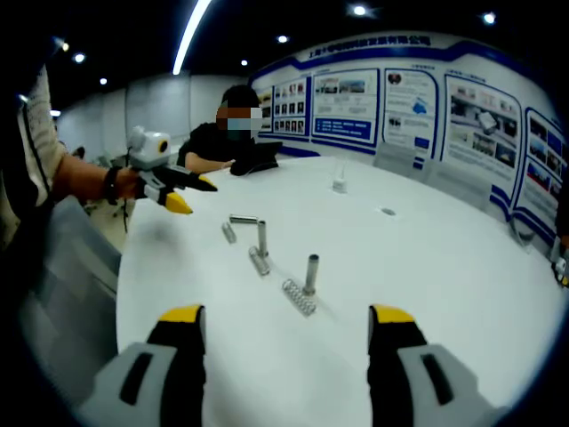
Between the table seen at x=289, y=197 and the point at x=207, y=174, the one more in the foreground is the table seen at x=289, y=197.
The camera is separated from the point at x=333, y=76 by seven feet.
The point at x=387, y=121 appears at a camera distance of six feet.
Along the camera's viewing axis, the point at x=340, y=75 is six feet out.
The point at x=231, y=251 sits one foot from the camera.
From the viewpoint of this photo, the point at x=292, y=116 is ten feet away.
